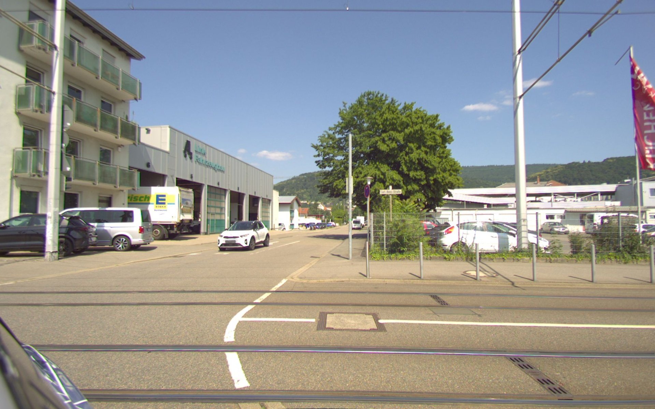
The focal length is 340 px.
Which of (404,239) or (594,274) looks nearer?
(594,274)

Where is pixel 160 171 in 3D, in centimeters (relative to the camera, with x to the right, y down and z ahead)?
(-1221, -237, 2570)

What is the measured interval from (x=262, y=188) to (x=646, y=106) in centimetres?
4268

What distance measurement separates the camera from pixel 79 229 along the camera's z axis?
1281cm

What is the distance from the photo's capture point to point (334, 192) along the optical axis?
96.6ft

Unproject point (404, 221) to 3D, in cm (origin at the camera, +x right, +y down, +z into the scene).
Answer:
(287, 62, 1195)

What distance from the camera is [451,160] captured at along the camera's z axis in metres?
25.9

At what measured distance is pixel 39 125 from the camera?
15.9m

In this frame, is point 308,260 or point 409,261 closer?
point 409,261

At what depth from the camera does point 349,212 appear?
1201 centimetres

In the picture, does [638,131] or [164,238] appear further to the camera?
[164,238]

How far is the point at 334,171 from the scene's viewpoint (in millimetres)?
30497

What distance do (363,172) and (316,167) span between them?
5.75 metres

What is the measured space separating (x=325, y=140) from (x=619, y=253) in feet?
76.7

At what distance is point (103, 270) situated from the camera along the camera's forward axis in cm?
1079

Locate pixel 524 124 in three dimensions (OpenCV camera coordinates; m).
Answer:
(6.92, -2.63, 11.68)

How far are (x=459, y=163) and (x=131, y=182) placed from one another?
22.4 metres

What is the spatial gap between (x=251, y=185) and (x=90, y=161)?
26.3 meters

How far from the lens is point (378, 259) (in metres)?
11.7

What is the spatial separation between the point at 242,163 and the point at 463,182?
25.7 meters

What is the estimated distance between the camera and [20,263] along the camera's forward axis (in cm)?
1110

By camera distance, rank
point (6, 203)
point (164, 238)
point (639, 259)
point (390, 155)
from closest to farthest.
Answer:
point (639, 259), point (6, 203), point (164, 238), point (390, 155)

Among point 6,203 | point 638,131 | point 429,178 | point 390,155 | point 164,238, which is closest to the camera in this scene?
point 638,131
